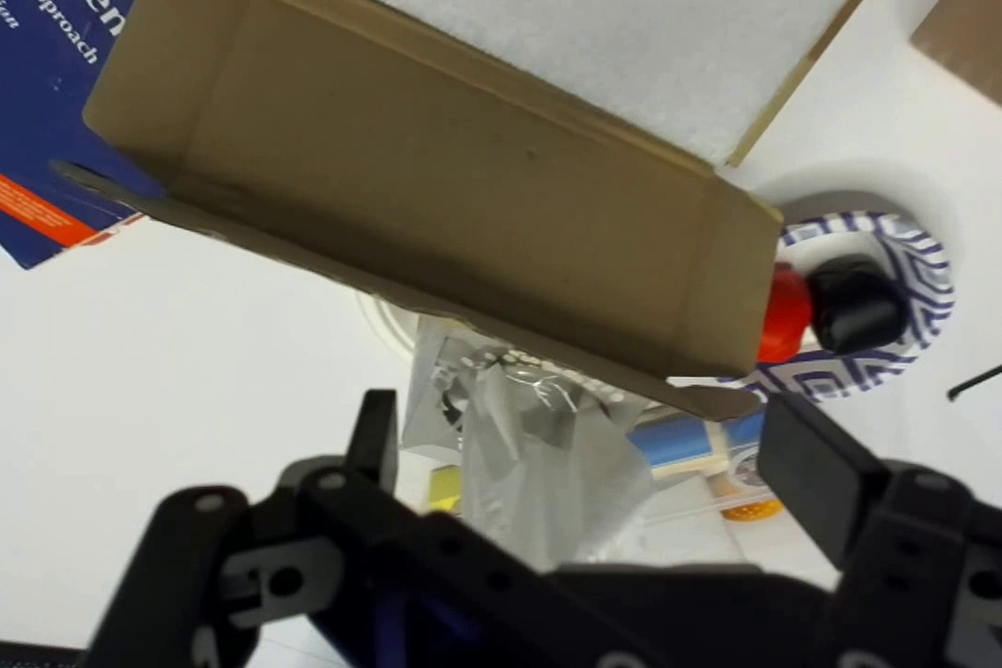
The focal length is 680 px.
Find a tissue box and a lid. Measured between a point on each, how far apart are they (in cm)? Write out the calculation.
Tissue box: pixel (541, 437), depth ≈ 32.9 cm
Lid: pixel (452, 186), depth ≈ 31.6 cm
Offset in the image plane ≈ 12.6 cm
Depth offset = 32.9 - 31.6 = 1.3 cm
Straight-line distance = √(offset in the image plane² + depth offset²) = √(12.6² + 1.3²) = 12.7 cm
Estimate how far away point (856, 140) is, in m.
0.375
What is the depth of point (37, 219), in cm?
40.8
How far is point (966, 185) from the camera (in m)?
0.387
